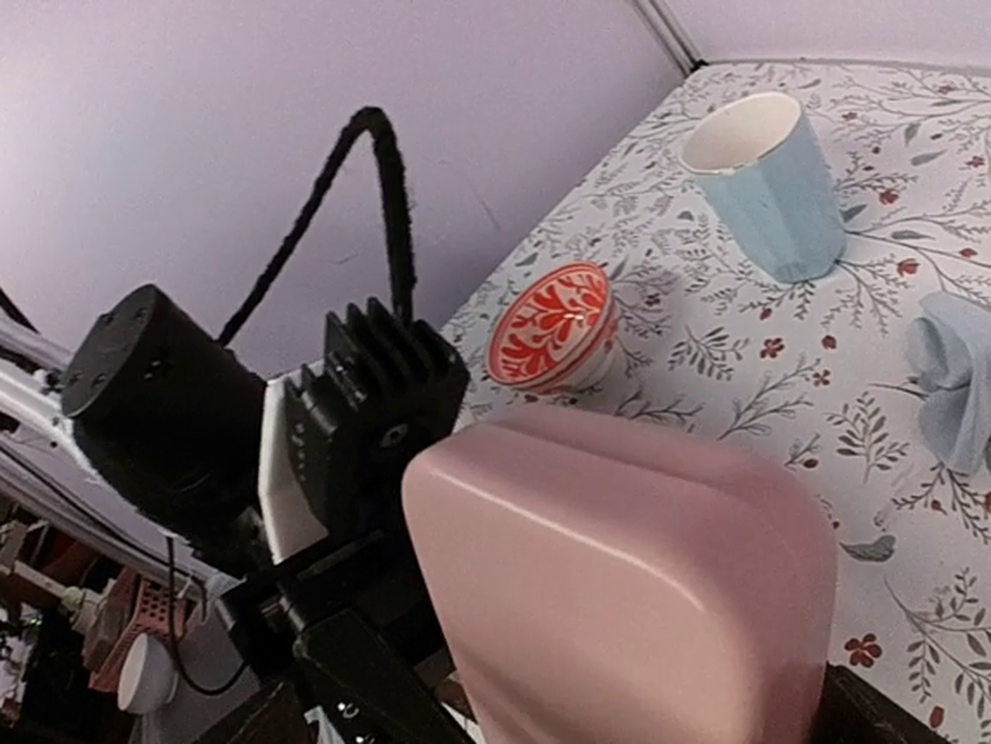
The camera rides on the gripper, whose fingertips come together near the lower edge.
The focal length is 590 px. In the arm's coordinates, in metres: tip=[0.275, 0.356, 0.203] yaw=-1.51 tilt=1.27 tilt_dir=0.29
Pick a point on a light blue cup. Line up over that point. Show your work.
Light blue cup: at (745, 189)
Going straight down, the gripper lands at: (557, 714)
Gap right in the image ≈ 0.069 m
Gap up in the image ≈ 0.270 m
Image right, in the arm's axes = (cos(yaw), sin(yaw)) = (cos(-1.51), sin(-1.51)) = (0.061, -0.998)
Image up, in the arm's axes = (-sin(yaw), cos(yaw)) = (0.998, 0.061)
Move = gap right × image right + gap up × image up = 0.069 × (0.061, -0.998) + 0.270 × (0.998, 0.061) = (0.274, -0.052) m
Target = tip + move = (0.275, 0.356) + (0.274, -0.052) = (0.549, 0.304) m
Length of the move = √(0.274² + (-0.052)²) = 0.279 m
Lined up to begin with (within 0.02 m)? 0.279 ≥ 0.02, so no
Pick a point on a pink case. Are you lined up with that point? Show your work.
Pink case: at (629, 576)
Going straight down, the gripper lands at: (557, 714)
Gap right in the image ≈ 0.034 m
Gap up in the image ≈ 0.004 m
Image right, in the arm's axes = (cos(yaw), sin(yaw)) = (cos(-1.51), sin(-1.51)) = (0.061, -0.998)
Image up, in the arm's axes = (-sin(yaw), cos(yaw)) = (0.998, 0.061)
Move = gap right × image right + gap up × image up = 0.034 × (0.061, -0.998) + 0.004 × (0.998, 0.061) = (0.006, -0.034) m
Target = tip + move = (0.275, 0.356) + (0.006, -0.034) = (0.281, 0.322) m
Length of the move = √(0.006² + (-0.034)²) = 0.035 m
Lined up (within 0.02 m)? 0.035 ≥ 0.02, so no
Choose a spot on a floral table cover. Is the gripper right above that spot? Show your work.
Floral table cover: at (969, 177)
Going straight down, the gripper lands at: (557, 714)
Gap right in the image ≈ 0.220 m
Gap up in the image ≈ 0.303 m
Image right, in the arm's axes = (cos(yaw), sin(yaw)) = (cos(-1.51), sin(-1.51)) = (0.061, -0.998)
Image up, in the arm's axes = (-sin(yaw), cos(yaw)) = (0.998, 0.061)
Move = gap right × image right + gap up × image up = 0.220 × (0.061, -0.998) + 0.303 × (0.998, 0.061) = (0.316, -0.201) m
Target = tip + move = (0.275, 0.356) + (0.316, -0.201) = (0.591, 0.155) m
Length of the move = √(0.316² + (-0.201)²) = 0.375 m
Lined up (within 0.02 m)? 0.375 ≥ 0.02, so no
